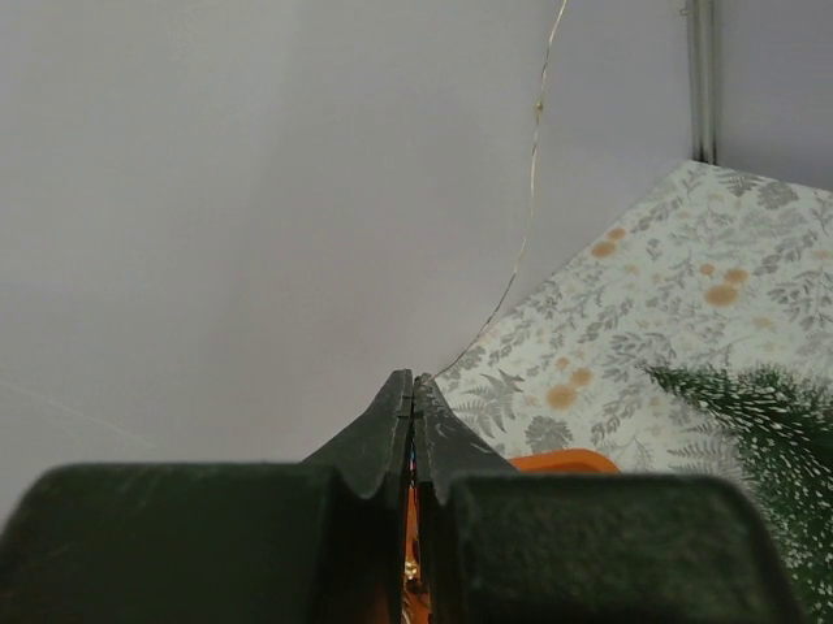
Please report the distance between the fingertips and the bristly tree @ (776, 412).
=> 0.200 m
